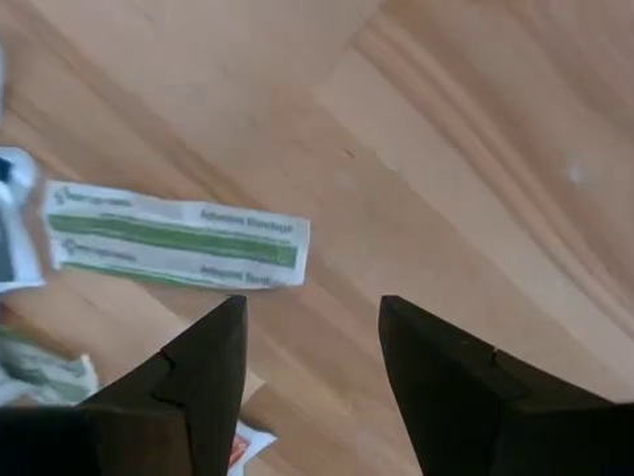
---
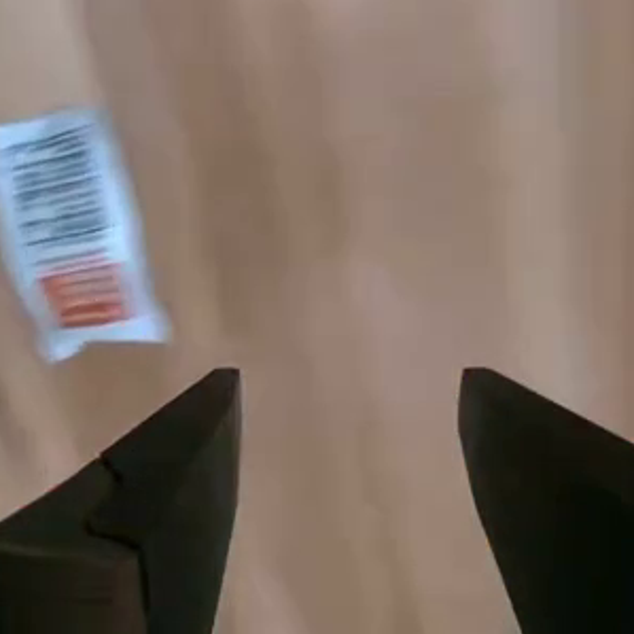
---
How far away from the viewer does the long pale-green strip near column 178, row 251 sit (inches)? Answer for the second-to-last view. 5.7 inches
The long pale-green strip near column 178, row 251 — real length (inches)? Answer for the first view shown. 3.6 inches
